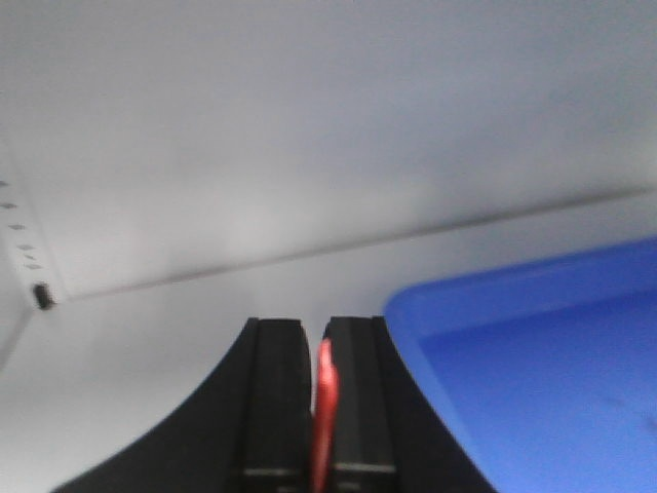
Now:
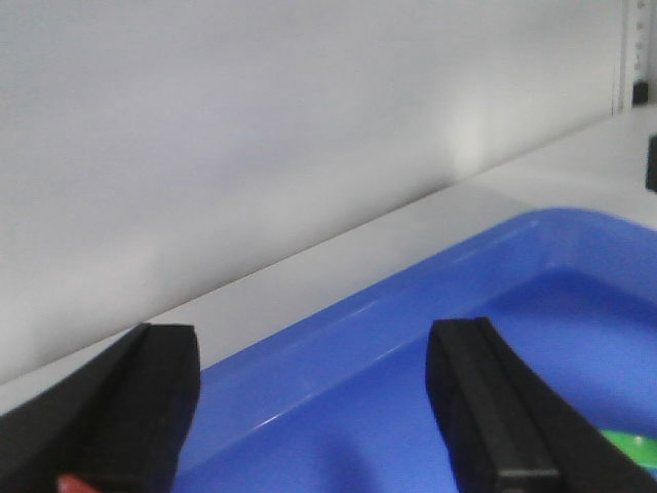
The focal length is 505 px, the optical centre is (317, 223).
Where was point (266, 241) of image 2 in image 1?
[501, 201]
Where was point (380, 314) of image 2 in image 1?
[619, 267]
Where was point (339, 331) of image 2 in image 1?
[587, 270]
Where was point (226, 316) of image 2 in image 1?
[474, 248]
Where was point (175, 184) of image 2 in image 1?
[454, 143]
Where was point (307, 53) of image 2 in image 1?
[580, 59]
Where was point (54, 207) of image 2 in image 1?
[376, 145]
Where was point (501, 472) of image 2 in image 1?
on the gripper
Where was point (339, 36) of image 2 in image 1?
[609, 49]
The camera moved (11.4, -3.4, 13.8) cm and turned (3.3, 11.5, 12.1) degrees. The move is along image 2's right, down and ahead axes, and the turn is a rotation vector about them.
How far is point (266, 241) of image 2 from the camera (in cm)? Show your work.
In image 1: (501, 201)
Lens distortion: small
With the camera's turn undone = (501, 201) rotated by (-3.3, -11.5, -12.1) degrees = (388, 205)
Shift in x = 388 - 266 = 122 px
Pixels from centre = 388 - 317 = 71 px
Depth = (focal length * move right - pixels from centre * move ahead) / shift = (505 * 11.4 - 71 * 13.8) / 122 = (5757 - 979.8) / 122 = 4777.2 / 122 = 39.2 cm
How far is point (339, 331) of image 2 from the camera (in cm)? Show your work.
In image 1: (587, 270)
Lens distortion: small
With the camera's turn undone = (587, 270) rotated by (-3.3, -11.5, -12.1) degrees = (476, 251)
Shift in x = 476 - 339 = 137 px
Pixels from centre = 476 - 317 = 159 px
Depth = (focal length * move right - pixels from centre * move ahead) / shift = (505 * 11.4 - 159 * 13.8) / 137 = (5757 - 2194.2) / 137 = 3562.8 / 137 = 26.0 cm
